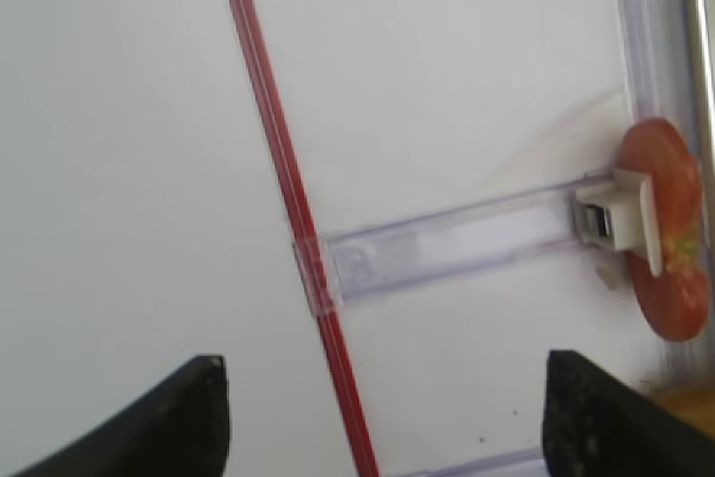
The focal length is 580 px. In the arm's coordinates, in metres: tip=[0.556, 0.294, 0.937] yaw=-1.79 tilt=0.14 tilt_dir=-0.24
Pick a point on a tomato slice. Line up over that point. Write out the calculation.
Tomato slice: pixel (672, 299)
Going straight down, the gripper lands at: (380, 236)
Gap right in the image ≈ 0.116 m
Gap up in the image ≈ -0.016 m
Image right, in the arm's axes = (cos(yaw), sin(yaw)) = (cos(-1.79), sin(-1.79)) = (-0.217, -0.976)
Image up, in the arm's axes = (-sin(yaw), cos(yaw)) = (0.976, -0.217)
Move = gap right · image right + gap up · image up = 0.116 · (-0.217, -0.976) + (-0.016) · (0.976, -0.217) = (-0.041, -0.110) m
New position = tip + move = (0.556, 0.294) + (-0.041, -0.110) = (0.515, 0.184) m
Distance to move = √((-0.041)² + (-0.110)²) = 0.117 m
Already lined up (within 0.02 m)? 0.117 ≥ 0.02, so no
